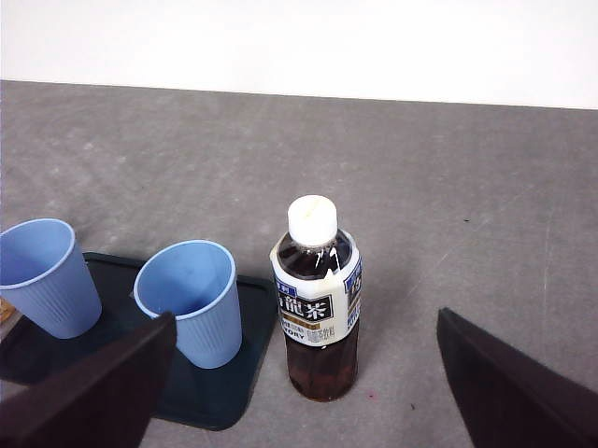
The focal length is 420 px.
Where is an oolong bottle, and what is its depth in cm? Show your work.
Pixel: (317, 299)
Edges: (279, 304), (361, 291)
Size in pixels = √((361 − 279)² + (304 − 291)²) = 83 px
Real size ≈ 5.8 cm
Distance from the camera = focal length × real size ÷ size in pixels = 420 × 5.8 ÷ 83 = 29.3 cm
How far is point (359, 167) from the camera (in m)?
0.607
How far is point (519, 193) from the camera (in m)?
0.553
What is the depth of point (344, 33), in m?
0.669
